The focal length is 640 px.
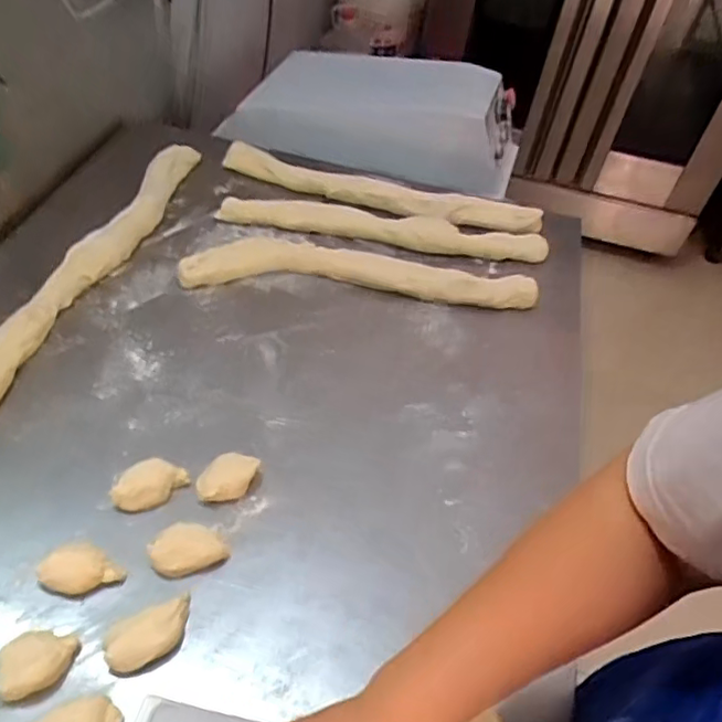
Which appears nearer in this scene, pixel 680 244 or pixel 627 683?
pixel 627 683

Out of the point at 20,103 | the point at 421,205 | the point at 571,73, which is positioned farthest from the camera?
the point at 571,73

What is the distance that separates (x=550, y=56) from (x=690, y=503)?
1367 millimetres

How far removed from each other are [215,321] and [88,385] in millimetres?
171

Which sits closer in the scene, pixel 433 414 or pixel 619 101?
pixel 433 414

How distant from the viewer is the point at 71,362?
0.765 meters

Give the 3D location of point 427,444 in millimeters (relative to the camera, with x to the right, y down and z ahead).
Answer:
(75, 94, 725)

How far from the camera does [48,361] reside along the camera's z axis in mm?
763

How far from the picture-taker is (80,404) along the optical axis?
28.05 inches

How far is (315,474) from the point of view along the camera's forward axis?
2.242 ft

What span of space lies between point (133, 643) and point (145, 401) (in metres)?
0.276

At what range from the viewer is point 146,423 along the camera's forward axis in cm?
71.0

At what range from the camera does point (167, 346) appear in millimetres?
782

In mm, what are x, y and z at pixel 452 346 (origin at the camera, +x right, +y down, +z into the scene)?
(116, -19, 818)

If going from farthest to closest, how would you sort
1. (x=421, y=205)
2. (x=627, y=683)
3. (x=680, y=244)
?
(x=680, y=244) > (x=421, y=205) > (x=627, y=683)

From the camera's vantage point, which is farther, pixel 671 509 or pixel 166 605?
pixel 166 605

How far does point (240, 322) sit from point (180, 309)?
7.6 centimetres

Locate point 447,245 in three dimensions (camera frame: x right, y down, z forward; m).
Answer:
(0.127, -0.170, 0.948)

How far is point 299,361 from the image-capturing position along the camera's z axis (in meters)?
0.790

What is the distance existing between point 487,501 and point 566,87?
1334 mm

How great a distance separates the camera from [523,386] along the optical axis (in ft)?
2.590

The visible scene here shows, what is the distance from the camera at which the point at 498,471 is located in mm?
708

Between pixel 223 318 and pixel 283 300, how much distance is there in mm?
82
